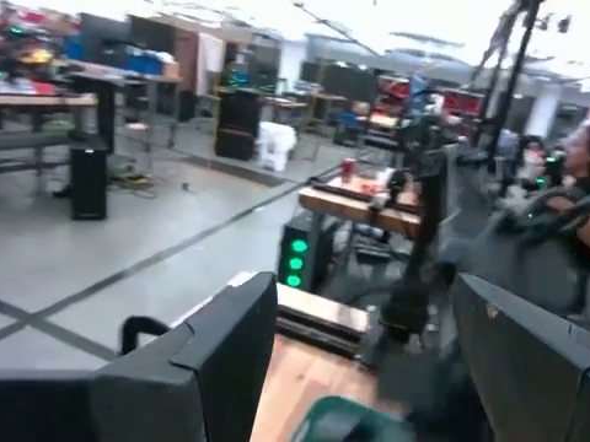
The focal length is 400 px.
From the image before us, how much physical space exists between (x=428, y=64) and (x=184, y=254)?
12.096ft

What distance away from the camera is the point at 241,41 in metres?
5.472

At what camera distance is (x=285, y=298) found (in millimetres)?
913

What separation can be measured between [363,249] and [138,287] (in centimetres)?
150.5

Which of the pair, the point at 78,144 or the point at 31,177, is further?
the point at 31,177

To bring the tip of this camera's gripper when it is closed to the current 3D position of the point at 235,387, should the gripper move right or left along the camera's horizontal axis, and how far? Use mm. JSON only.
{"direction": "left", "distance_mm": 31}

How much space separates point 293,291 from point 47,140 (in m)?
3.313

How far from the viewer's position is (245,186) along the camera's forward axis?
194.75 inches

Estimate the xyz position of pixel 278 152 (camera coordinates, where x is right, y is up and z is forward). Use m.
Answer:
(-0.217, 0.945, 5.577)

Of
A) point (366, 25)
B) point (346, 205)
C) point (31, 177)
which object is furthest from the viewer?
point (366, 25)

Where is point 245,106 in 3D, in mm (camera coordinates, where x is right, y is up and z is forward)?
(-675, 1591, 5609)

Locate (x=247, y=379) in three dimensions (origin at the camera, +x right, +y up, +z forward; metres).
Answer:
(-0.009, -0.032, 0.081)

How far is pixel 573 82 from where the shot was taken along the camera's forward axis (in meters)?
4.399

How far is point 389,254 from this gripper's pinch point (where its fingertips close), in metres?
2.813

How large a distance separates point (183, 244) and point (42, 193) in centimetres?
148.7

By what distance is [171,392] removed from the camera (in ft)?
0.168

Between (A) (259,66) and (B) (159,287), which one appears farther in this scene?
(A) (259,66)

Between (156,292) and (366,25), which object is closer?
(156,292)

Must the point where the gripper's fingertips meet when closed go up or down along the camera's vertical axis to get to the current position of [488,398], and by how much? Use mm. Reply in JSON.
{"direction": "down", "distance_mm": 19}

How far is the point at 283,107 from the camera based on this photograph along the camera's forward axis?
220.51 inches

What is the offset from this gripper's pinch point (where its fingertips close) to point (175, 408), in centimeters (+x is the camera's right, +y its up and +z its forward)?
(-3.6, -0.4, -5.6)

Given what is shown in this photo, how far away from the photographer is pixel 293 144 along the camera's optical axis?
562.2 centimetres

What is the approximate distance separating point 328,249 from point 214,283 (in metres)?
0.788

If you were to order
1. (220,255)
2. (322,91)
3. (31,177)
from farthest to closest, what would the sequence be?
(322,91) → (31,177) → (220,255)

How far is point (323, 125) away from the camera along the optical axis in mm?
5462

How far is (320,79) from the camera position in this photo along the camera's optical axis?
17.402 feet

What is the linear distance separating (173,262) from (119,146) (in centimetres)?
308.0
